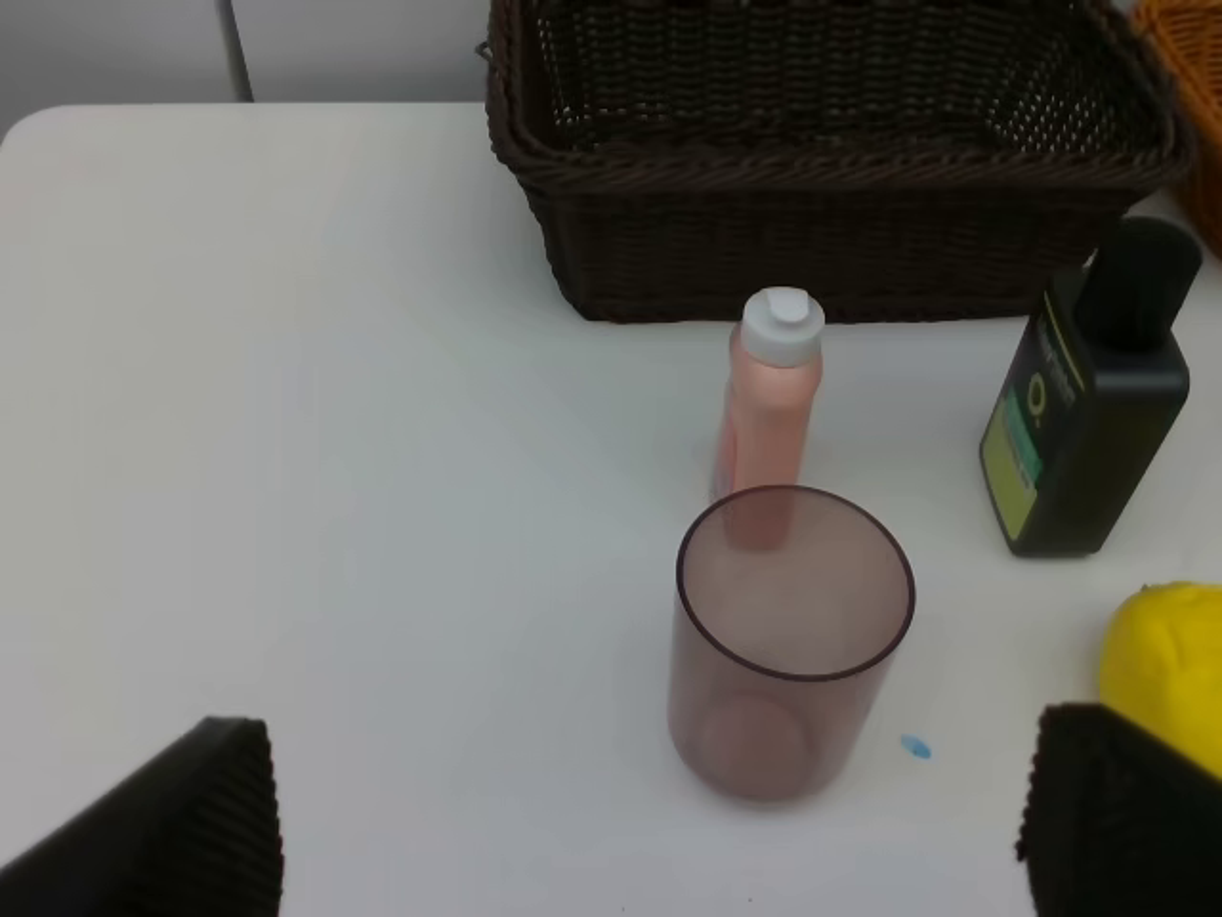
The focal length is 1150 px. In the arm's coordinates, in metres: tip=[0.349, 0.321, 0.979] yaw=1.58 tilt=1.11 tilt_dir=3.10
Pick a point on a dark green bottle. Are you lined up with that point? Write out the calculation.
Dark green bottle: at (1083, 411)
Going straight down, the gripper lands: below the image
Gap right in the image ~ 0.173 m
Gap up in the image ~ 0.214 m
Image right, in the arm's axes = (cos(yaw), sin(yaw)) = (cos(1.58), sin(1.58)) = (-0.009, 1.000)
Image up, in the arm's axes = (-sin(yaw), cos(yaw)) = (-1.000, -0.009)
Move = gap right * image right + gap up * image up = 0.173 * (-0.009, 1.000) + 0.214 * (-1.000, -0.009) = (-0.216, 0.171) m
Goal = tip + move = (0.349, 0.321) + (-0.216, 0.171) = (0.133, 0.492) m
Distance to move = sqrt((-0.216)**2 + 0.171**2) = 0.275 m
Lined up (within 0.02 m)? 0.275 >= 0.02, so no
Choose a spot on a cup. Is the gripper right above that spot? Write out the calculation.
Cup: at (789, 640)
Going straight down, the gripper lands: below the image
Gap right in the image ~ 0.071 m
Gap up in the image ~ 0.141 m
Image right, in the arm's axes = (cos(yaw), sin(yaw)) = (cos(1.58), sin(1.58)) = (-0.009, 1.000)
Image up, in the arm's axes = (-sin(yaw), cos(yaw)) = (-1.000, -0.009)
Move = gap right * image right + gap up * image up = 0.071 * (-0.009, 1.000) + 0.141 * (-1.000, -0.009) = (-0.142, 0.070) m
Goal = tip + move = (0.349, 0.321) + (-0.142, 0.070) = (0.207, 0.391) m
Distance to move = sqrt((-0.142)**2 + 0.070**2) = 0.158 m
Lined up (within 0.02 m)? 0.158 >= 0.02, so no
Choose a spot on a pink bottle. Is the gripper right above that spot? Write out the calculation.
Pink bottle: at (772, 411)
Going straight down, the gripper lands: below the image
Gap right in the image ~ 0.068 m
Gap up in the image ~ 0.218 m
Image right, in the arm's axes = (cos(yaw), sin(yaw)) = (cos(1.58), sin(1.58)) = (-0.009, 1.000)
Image up, in the arm's axes = (-sin(yaw), cos(yaw)) = (-1.000, -0.009)
Move = gap right * image right + gap up * image up = 0.068 * (-0.009, 1.000) + 0.218 * (-1.000, -0.009) = (-0.219, 0.066) m
Goal = tip + move = (0.349, 0.321) + (-0.219, 0.066) = (0.130, 0.387) m
Distance to move = sqrt((-0.219)**2 + 0.066**2) = 0.229 m
Lined up (within 0.02 m)? 0.229 >= 0.02, so no
